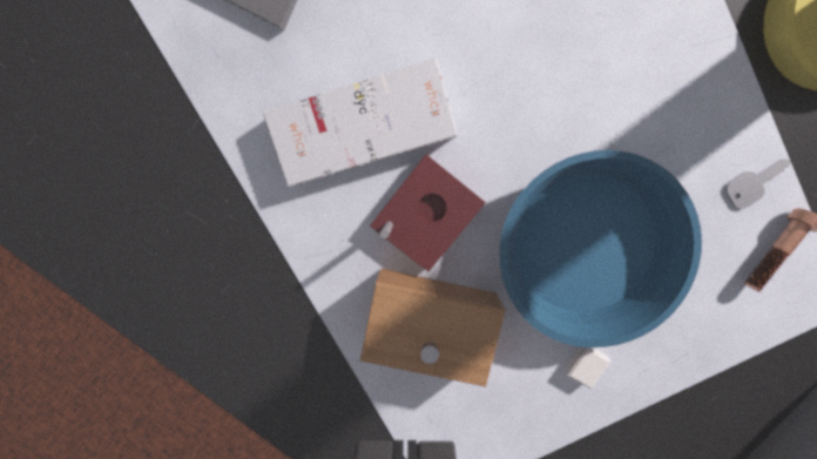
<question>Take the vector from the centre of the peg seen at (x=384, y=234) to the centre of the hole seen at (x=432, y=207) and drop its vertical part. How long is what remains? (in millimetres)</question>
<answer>~31 mm.</answer>
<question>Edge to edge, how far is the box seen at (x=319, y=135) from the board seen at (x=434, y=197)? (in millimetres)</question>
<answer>~5 mm.</answer>
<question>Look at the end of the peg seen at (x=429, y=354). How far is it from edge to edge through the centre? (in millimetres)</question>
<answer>~11 mm.</answer>
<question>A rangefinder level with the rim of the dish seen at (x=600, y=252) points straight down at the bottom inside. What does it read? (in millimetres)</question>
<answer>~27 mm.</answer>
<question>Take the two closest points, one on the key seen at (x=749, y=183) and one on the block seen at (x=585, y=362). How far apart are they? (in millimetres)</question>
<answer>~134 mm.</answer>
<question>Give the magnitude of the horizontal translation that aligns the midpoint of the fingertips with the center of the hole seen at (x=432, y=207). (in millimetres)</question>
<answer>~30 mm.</answer>
